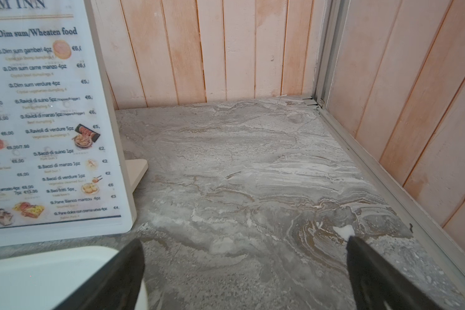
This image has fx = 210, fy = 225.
### you're the gripper. is the SPECIAL MENU sheet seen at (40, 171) less than 47 centimetres from your fingertips?
Yes.

